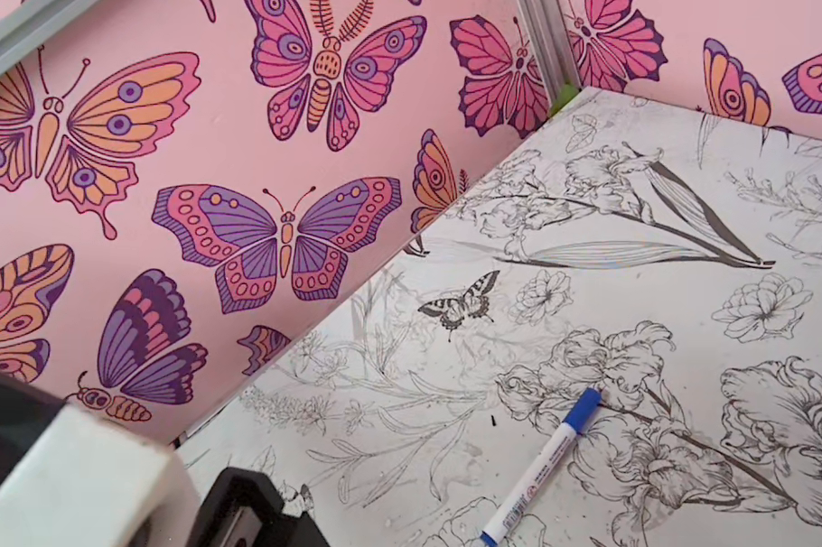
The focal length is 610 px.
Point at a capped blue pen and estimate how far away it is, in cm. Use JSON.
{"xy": [540, 465], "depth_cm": 44.9}
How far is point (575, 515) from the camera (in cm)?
42.6
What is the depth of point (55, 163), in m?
0.599
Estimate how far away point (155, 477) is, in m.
0.093
